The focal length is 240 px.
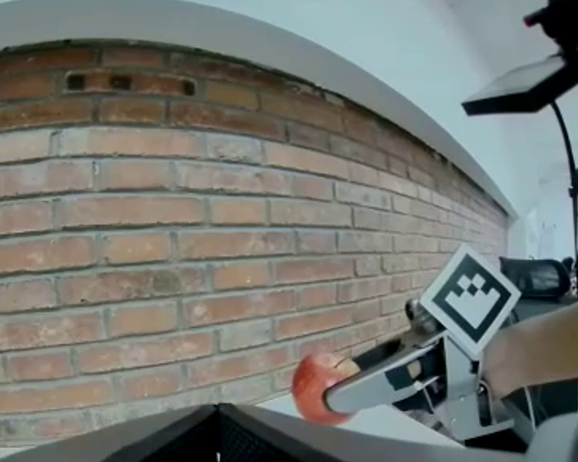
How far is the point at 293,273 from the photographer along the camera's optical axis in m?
0.50

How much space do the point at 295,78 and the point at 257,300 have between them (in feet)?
1.65

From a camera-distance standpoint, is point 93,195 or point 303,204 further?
point 303,204

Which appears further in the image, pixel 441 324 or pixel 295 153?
pixel 295 153

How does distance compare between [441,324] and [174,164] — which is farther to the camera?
[174,164]

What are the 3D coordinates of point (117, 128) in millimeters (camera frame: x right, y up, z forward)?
(-256, 182, 322)

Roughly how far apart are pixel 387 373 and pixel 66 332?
0.42 meters

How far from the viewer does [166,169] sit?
364 mm

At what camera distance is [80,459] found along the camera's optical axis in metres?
0.03

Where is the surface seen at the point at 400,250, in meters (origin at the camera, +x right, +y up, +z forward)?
(0.342, -0.050, 0.752)

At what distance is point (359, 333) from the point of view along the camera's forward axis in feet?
2.01

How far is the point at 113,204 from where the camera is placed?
1.009 ft

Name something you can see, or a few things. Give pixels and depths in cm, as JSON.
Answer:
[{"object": "brick wall", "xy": [109, 244], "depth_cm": 29.6}, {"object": "apple", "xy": [317, 386], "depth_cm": 20.0}]

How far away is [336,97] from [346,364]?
629 millimetres

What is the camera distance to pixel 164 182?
36.1 centimetres

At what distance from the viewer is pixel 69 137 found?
0.28 metres

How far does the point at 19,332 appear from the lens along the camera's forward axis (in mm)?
187

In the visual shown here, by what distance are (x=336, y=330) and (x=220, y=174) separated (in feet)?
1.43
